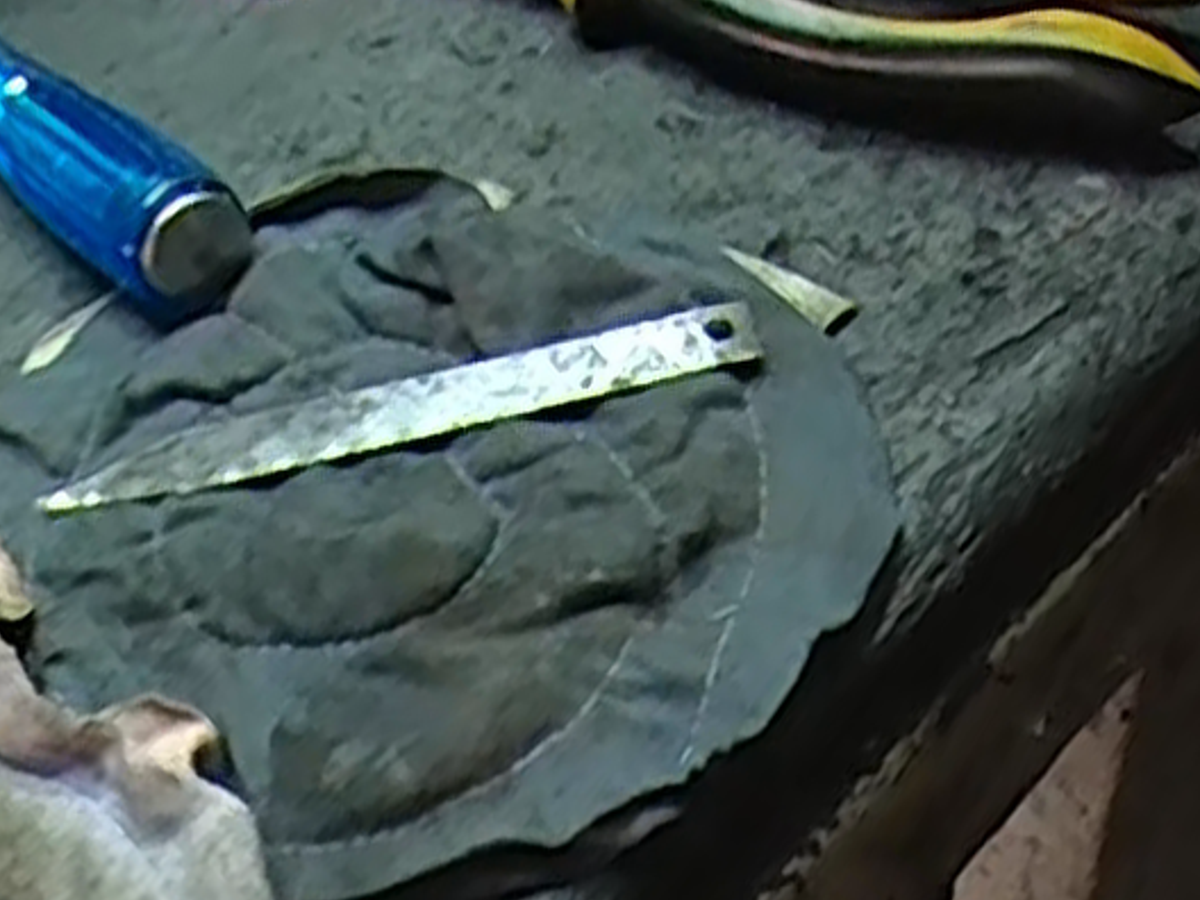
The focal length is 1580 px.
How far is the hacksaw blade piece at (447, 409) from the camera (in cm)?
27.0
